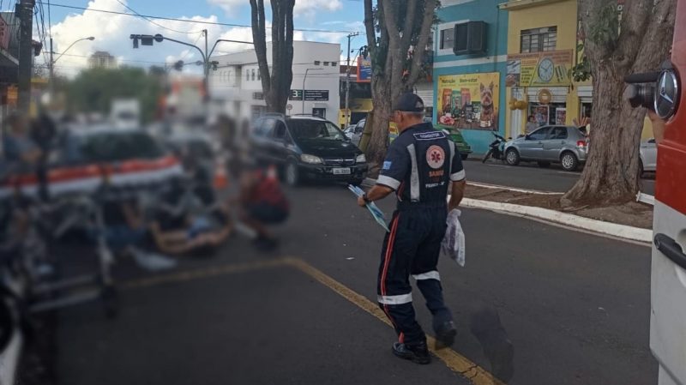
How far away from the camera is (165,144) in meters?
1.24

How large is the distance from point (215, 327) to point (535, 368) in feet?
10.6

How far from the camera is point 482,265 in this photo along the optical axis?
6.78 meters

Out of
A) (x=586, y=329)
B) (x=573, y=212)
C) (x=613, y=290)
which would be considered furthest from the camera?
(x=573, y=212)

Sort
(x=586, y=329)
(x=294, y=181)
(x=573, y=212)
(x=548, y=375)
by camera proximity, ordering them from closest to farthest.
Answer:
(x=294, y=181) < (x=548, y=375) < (x=586, y=329) < (x=573, y=212)

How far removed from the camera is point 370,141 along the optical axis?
17.0 m

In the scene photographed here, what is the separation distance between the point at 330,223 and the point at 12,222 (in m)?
1.30

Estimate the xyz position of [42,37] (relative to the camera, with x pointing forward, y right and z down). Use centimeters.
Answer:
(196, -84, -44)

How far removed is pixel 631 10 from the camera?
9266mm

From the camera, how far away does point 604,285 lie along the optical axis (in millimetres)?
6117

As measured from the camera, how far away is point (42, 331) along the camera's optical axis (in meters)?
1.35

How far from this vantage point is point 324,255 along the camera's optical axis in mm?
3123

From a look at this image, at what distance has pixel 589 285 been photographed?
6.11 meters

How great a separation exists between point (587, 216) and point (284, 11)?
323 inches

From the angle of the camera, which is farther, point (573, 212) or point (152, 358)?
point (573, 212)

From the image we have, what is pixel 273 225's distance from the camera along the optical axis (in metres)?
1.39

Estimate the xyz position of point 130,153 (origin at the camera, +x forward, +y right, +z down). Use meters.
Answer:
(1.24, -0.38, -0.07)

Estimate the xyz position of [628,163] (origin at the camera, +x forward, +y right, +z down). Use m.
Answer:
(9.78, 4.01, -0.41)

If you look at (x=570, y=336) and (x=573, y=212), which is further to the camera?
(x=573, y=212)

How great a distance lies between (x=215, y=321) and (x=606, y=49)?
364 inches

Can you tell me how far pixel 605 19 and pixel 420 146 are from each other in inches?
252

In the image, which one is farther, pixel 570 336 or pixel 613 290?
pixel 613 290

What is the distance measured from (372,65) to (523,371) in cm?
1305
